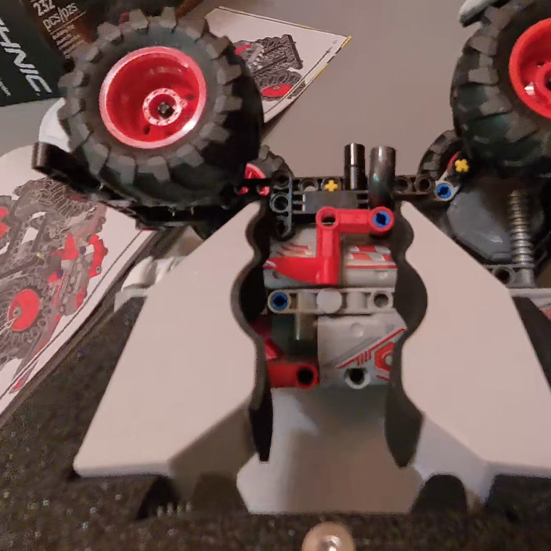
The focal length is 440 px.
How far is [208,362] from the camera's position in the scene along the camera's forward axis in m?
0.082

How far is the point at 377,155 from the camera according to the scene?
0.429 ft

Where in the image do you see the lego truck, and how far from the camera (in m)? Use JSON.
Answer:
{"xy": [330, 273], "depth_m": 0.131}

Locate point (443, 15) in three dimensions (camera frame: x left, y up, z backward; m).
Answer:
(-0.133, 0.202, -0.311)

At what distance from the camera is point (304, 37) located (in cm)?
32.4

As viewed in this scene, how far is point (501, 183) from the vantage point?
13.9 cm

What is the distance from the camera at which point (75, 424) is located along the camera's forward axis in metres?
0.074

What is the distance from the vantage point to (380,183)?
131 mm

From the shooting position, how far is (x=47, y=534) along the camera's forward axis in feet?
0.201

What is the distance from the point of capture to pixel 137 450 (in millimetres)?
69
